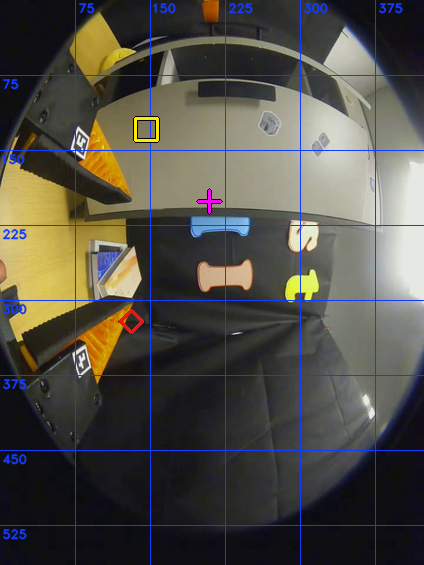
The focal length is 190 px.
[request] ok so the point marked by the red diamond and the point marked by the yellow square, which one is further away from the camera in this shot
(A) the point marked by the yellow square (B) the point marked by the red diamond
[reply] B
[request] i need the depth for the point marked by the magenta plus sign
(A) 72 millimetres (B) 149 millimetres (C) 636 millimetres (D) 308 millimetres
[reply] D
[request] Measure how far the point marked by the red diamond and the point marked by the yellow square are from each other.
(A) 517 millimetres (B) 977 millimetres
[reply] B
